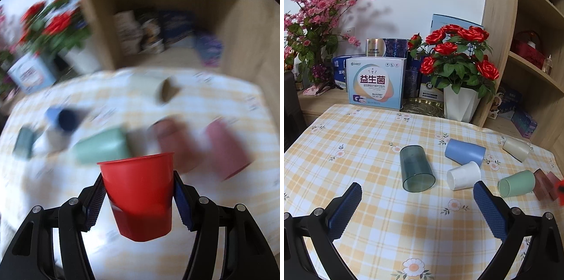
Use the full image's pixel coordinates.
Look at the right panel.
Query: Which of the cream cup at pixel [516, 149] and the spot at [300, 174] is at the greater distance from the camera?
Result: The cream cup at pixel [516, 149], I'd say.
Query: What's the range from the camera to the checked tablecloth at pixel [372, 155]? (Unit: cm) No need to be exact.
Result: About 36 cm from the camera.
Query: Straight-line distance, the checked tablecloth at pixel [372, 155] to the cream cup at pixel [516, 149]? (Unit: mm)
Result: Around 493 mm.
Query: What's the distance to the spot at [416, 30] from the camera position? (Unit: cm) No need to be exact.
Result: I'd say 61 cm.
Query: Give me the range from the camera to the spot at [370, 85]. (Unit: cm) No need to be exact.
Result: Roughly 56 cm.
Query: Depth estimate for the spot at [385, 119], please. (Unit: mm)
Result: The spot at [385, 119] sits about 501 mm away.
